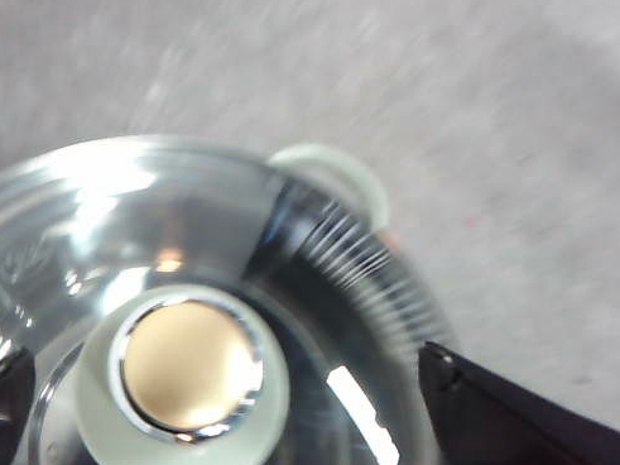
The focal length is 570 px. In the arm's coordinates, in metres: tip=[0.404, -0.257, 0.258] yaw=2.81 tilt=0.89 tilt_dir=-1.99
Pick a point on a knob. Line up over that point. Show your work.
Knob: pixel (190, 387)
Going straight down, the gripper lands at: (214, 409)
Error right in the image: about -0.007 m
Error up in the image: about 0.006 m
Image right, in the arm's axes = (cos(yaw), sin(yaw)) = (cos(2.81), sin(2.81)) = (-0.946, 0.326)
Image up, in the arm's axes = (-sin(yaw), cos(yaw)) = (-0.326, -0.946)
Move = error right * image right + error up * image up = -0.007 * (-0.946, 0.326) + 0.006 * (-0.326, -0.946) = (0.005, -0.008) m
Goal = tip + move = (0.404, -0.257) + (0.005, -0.008) = (0.409, -0.265) m
Distance to move = sqrt(0.005^2 + (-0.008)^2) = 0.009 m
Already lined up (within 0.02 m)? 0.009 < 0.02, so yes
